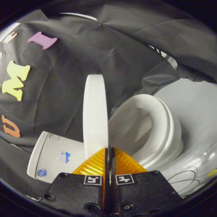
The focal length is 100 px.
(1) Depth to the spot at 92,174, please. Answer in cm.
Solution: about 7.5 centimeters
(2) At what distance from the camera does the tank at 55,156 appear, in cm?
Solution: about 38.1 centimeters
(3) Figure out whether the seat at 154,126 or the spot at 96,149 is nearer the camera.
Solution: the spot at 96,149
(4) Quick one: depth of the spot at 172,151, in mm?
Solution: about 224 millimeters
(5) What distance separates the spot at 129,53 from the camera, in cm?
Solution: about 72.4 centimeters
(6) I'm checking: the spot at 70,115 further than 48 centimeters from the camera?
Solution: yes
